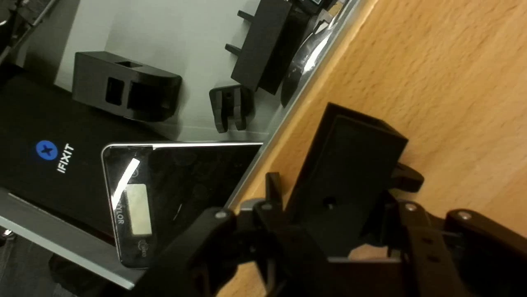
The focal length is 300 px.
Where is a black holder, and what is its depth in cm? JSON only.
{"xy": [127, 86], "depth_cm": 27.2}
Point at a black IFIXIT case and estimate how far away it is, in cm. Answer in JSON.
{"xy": [61, 123], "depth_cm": 30.3}
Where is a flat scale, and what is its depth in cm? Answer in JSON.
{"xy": [181, 197], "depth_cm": 30.8}
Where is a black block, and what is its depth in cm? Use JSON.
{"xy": [350, 160], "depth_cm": 13.4}
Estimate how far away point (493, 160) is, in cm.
16.0
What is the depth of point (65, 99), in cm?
29.9
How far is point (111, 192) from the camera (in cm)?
31.0
